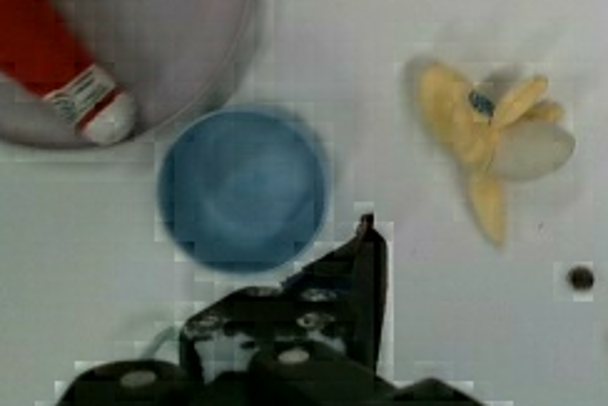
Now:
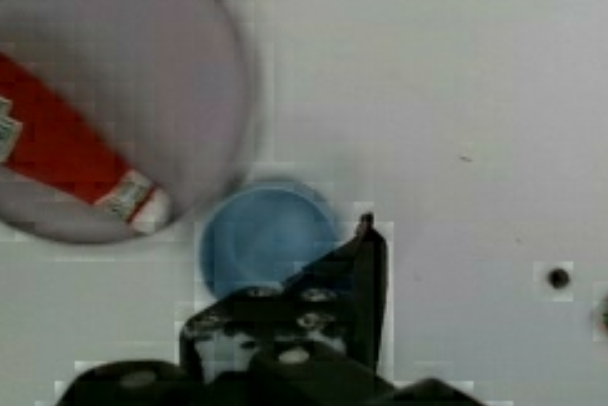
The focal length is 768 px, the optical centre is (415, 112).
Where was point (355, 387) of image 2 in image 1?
on the gripper
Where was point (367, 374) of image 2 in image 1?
on the gripper
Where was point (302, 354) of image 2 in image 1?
on the gripper
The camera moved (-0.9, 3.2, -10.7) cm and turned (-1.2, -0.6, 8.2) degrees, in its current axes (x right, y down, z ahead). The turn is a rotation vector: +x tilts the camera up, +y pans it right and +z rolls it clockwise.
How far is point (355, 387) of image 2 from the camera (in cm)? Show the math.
Match in image 1: it moves with the camera, so can't triangulate
Estimated depth ≈ 9.4 cm
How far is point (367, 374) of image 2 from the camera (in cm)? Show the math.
Match in image 1: it moves with the camera, so can't triangulate
Estimated depth ≈ 9.8 cm
